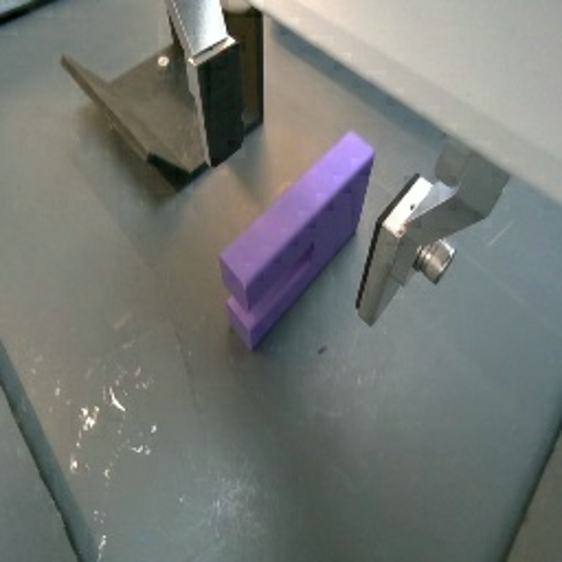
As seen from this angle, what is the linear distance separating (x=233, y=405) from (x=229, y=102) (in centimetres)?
11.8

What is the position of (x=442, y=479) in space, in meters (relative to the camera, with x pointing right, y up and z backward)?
(0.085, -0.075, -0.171)

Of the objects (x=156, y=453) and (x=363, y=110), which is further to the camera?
(x=363, y=110)

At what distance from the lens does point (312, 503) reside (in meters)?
0.166

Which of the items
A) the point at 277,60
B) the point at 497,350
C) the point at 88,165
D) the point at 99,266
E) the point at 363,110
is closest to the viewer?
the point at 497,350

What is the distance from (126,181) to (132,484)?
16.5cm

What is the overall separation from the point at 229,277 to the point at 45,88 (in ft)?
0.873

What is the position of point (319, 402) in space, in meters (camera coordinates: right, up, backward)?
(0.025, -0.050, -0.188)

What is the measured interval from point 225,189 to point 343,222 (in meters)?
0.094

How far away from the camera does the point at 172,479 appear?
0.561ft

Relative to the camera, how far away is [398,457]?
0.576 feet

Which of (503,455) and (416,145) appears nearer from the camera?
(503,455)

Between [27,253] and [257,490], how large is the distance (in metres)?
0.194

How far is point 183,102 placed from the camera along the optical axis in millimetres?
287

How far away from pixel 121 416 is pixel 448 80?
187 mm

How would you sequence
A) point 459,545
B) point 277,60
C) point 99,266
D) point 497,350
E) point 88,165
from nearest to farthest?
point 459,545 < point 497,350 < point 99,266 < point 88,165 < point 277,60

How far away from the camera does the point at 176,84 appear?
29.7 cm

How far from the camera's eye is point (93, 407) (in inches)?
7.33

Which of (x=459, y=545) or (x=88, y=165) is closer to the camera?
(x=459, y=545)

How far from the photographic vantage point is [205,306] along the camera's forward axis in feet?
0.699

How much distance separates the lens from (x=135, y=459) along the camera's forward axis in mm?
175

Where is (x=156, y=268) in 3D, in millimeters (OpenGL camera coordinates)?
(-77, 6, -225)

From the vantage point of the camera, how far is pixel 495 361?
198mm
